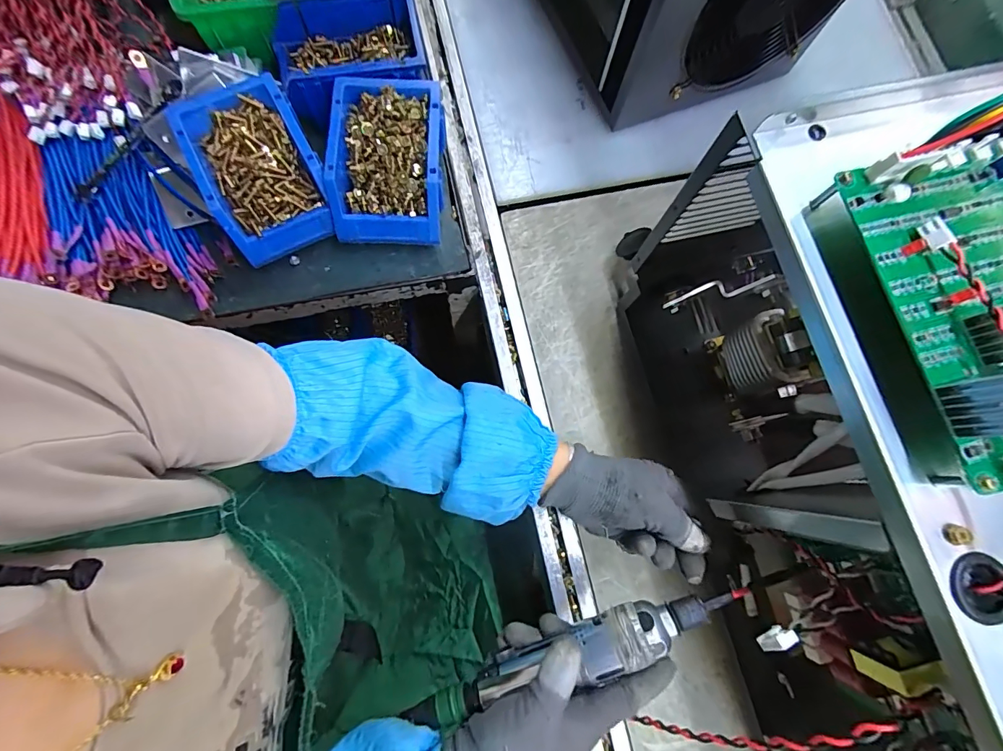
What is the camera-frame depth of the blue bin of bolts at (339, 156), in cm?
44.8
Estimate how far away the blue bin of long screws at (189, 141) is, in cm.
42.9
